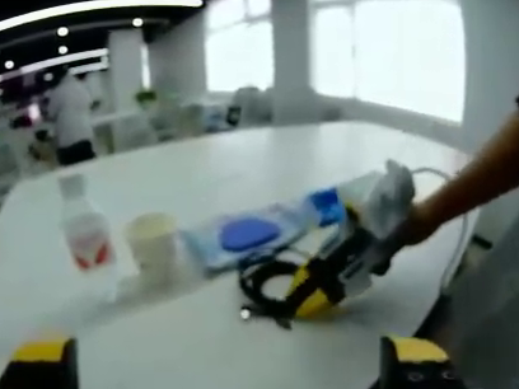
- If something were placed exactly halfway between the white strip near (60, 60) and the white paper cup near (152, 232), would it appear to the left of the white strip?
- no
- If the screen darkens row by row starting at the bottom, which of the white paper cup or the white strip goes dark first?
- the white paper cup
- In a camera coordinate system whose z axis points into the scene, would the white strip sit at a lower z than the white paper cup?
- no
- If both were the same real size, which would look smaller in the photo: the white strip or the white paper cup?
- the white strip
